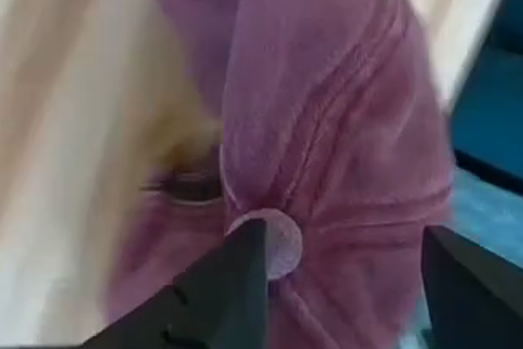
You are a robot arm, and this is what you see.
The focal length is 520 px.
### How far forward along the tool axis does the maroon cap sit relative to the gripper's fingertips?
2.4 centimeters

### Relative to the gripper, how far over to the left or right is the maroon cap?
Right 0.5 centimeters

